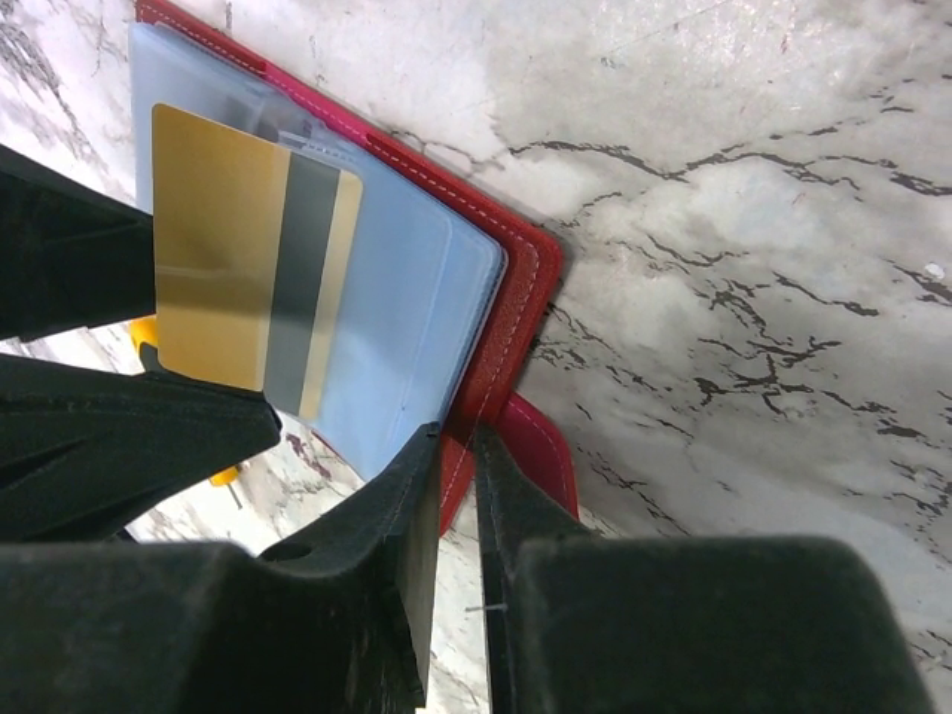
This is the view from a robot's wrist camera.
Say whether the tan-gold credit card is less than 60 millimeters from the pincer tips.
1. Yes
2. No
2.

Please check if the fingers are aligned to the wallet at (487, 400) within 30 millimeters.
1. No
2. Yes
2.

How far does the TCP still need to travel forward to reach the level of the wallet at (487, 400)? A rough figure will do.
5 millimeters.

